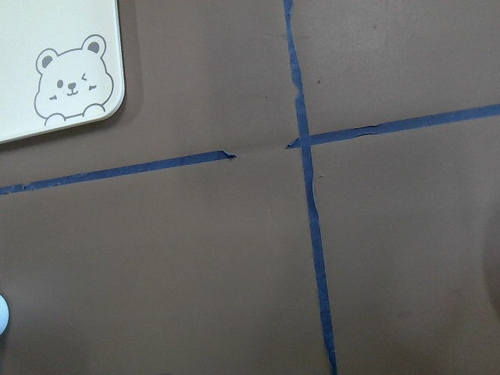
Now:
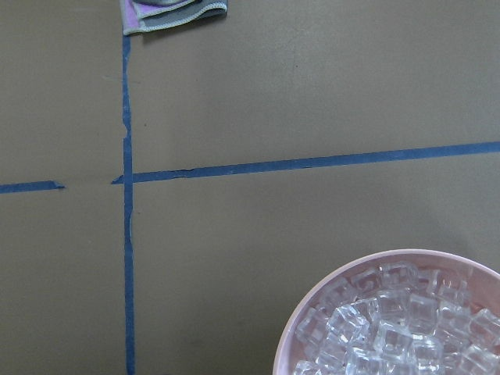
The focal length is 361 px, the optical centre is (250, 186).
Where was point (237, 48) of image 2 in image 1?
out of view
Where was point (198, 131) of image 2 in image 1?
[382, 82]
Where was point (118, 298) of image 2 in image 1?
[307, 268]
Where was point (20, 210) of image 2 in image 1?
[191, 183]
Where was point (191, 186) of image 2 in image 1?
[380, 143]
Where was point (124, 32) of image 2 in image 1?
out of view
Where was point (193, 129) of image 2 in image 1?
[375, 80]
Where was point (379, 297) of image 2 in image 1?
out of view
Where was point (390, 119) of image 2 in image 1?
out of view
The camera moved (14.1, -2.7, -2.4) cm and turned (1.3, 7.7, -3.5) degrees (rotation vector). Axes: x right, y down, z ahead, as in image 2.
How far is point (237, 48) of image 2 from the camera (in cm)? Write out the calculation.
Same point in image 1: out of view, so can't triangulate
Depth by eye ≈ 39.6 cm
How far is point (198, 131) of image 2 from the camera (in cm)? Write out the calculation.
Same point in image 1: (382, 82)
Lens distortion: small
Without the rotation = (382, 82) rotated by (-1.3, -7.7, 3.5) degrees = (334, 101)
Parallax in x = 334 − 198 = 136 px
Pixels from centre = 334 − 250 = 84 px
Depth = (focal length × move right − pixels from centre × move ahead) ÷ parallax = (361 × 14.1 − 84 × (-2.4)) ÷ 136 = (5090.1 − (-201.6)) ÷ 136 = 5291.7 ÷ 136 = 38.9 cm
